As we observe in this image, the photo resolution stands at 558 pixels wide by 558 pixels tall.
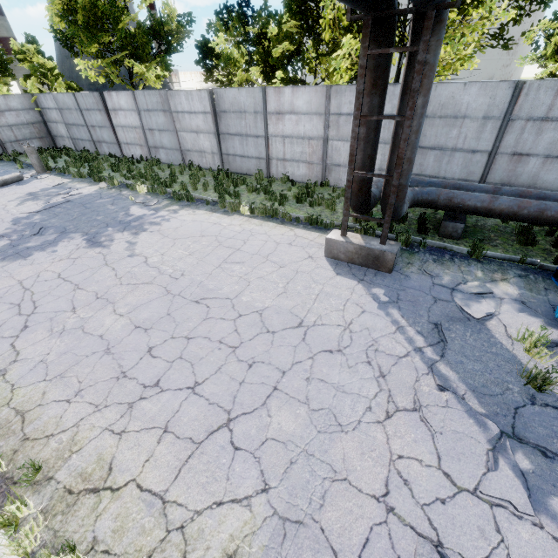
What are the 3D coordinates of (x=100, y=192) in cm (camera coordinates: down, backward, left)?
(-400, -1287, 822)

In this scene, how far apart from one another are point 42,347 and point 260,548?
507 centimetres

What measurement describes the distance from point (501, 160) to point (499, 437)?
895 centimetres

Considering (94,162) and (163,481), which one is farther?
(94,162)

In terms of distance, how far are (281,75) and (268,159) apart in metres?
5.21

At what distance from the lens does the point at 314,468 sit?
3459 millimetres

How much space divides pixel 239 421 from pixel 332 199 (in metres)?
8.46

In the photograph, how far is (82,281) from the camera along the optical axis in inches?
275

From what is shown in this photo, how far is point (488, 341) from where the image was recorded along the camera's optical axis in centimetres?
492

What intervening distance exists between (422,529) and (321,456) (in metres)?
1.22

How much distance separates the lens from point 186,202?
11.3m

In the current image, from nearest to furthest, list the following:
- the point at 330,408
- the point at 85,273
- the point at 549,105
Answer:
1. the point at 330,408
2. the point at 85,273
3. the point at 549,105

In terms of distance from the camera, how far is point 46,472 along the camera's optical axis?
138 inches

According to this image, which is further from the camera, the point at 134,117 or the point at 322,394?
the point at 134,117

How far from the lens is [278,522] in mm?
3047

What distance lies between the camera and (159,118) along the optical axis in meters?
15.5

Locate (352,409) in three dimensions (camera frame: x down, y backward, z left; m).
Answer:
(1.90, -4.06, -1.07)

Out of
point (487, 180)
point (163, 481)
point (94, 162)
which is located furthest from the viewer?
point (94, 162)

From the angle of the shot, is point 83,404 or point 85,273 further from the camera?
point 85,273

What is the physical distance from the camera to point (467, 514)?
3051mm

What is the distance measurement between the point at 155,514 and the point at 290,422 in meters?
1.86

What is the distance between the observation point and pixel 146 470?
3.50 metres

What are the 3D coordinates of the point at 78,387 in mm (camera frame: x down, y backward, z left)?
(1751, -4500, 3241)
